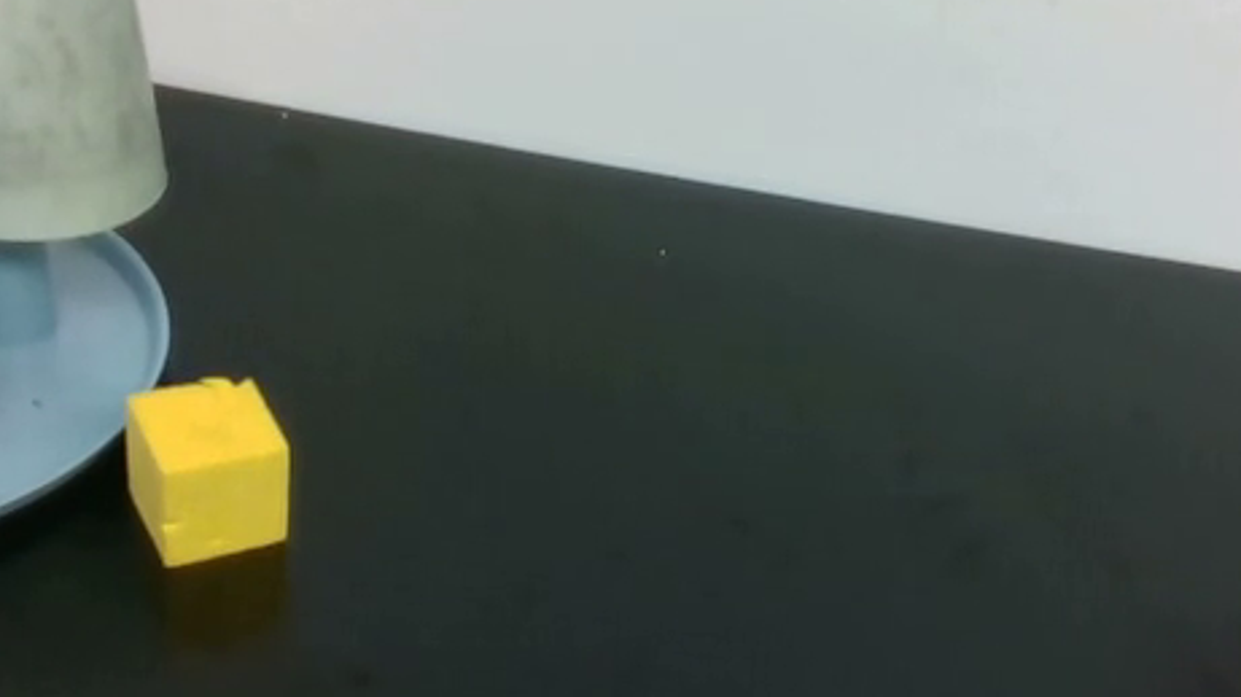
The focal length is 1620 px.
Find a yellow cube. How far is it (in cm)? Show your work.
Position in the image: (208, 450)
Edge pixels: (194, 382), (224, 555)
Apparent size = sqrt((224 - 194)^2 + (555 - 382)^2) = 176 px
Actual size: about 4.1 cm
Distance from the camera = focal length * actual size / apparent size = 1620 * 4.1 / 176 = 37.7 cm
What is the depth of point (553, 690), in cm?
36.6
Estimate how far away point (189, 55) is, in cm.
52.5
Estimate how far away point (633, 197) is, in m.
0.530
